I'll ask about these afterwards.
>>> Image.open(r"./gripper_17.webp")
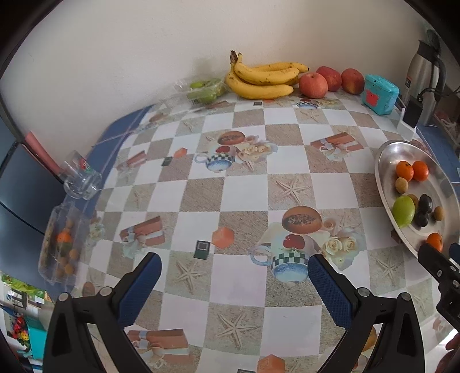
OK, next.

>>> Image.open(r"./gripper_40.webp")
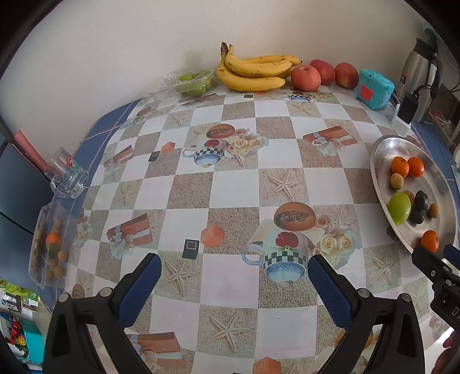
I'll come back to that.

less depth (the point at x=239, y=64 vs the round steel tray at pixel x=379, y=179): round steel tray at pixel x=379, y=179
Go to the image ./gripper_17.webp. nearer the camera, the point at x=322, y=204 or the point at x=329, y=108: point at x=322, y=204
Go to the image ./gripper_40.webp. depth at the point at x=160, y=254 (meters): 0.218
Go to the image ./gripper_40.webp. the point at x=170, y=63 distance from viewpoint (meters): 0.405
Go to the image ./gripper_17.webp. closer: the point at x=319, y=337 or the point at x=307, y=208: point at x=319, y=337
